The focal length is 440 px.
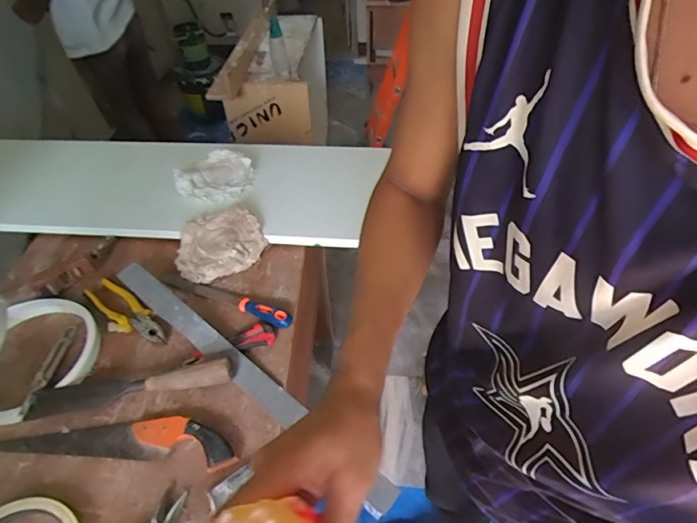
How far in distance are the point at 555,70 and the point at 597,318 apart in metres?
0.15

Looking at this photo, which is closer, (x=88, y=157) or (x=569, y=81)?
(x=569, y=81)

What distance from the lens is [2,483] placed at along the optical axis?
0.62 m

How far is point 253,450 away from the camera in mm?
644

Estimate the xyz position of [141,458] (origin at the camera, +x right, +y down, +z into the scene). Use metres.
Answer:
(-0.297, 0.282, 0.636)

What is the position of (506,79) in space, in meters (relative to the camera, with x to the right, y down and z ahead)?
(0.085, -0.098, 0.240)

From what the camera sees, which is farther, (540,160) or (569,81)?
(540,160)

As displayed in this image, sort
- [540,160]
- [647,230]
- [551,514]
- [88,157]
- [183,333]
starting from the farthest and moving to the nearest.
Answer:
[88,157] > [183,333] > [551,514] > [540,160] > [647,230]

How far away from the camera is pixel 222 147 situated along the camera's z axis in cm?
104.5

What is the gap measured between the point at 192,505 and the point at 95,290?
1.547 ft

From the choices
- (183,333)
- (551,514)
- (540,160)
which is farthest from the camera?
(183,333)

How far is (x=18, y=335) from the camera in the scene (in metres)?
0.79

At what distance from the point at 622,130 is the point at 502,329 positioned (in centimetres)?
19.2

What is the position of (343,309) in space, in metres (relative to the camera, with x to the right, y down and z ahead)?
(-0.019, 0.181, 1.669)

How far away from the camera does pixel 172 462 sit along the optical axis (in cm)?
63.4

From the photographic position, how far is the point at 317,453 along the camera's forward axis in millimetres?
291

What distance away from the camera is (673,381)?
0.23 meters

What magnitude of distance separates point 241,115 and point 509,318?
1.65m

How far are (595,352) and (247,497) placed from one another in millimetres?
228

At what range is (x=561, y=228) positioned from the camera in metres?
0.25

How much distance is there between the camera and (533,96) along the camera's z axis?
23.9 cm

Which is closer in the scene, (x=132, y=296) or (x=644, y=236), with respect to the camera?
(x=644, y=236)

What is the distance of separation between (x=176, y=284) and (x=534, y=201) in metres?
0.73
